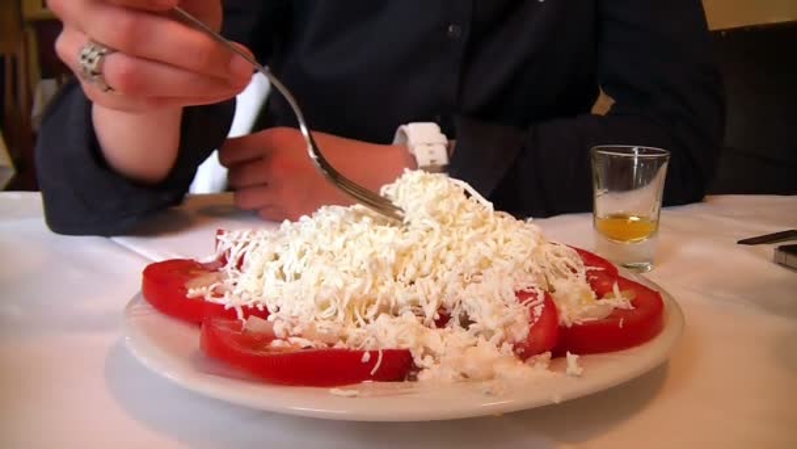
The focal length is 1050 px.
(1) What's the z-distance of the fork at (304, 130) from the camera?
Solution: 57.6 centimetres.
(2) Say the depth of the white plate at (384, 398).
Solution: 39.8 centimetres.
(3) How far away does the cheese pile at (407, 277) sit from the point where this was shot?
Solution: 47.6 centimetres.
